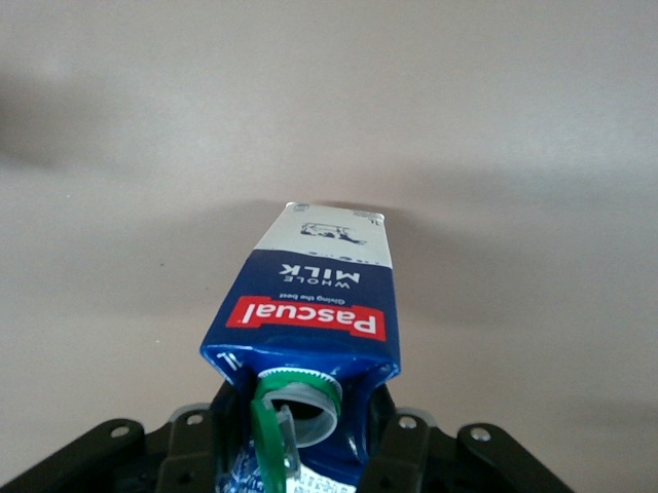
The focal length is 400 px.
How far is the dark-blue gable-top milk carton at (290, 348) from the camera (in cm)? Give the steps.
Physical span ≈ 6.4 cm
Endpoints: (202, 348), (399, 348)
Span in pixels = 399 − 202 = 197 px
Depth = focal length × physical span ÷ span in pixels = 400 × 6.4 ÷ 197 = 13.0 cm
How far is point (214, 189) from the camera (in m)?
0.366
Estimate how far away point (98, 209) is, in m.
0.371
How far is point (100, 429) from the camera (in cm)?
10.7
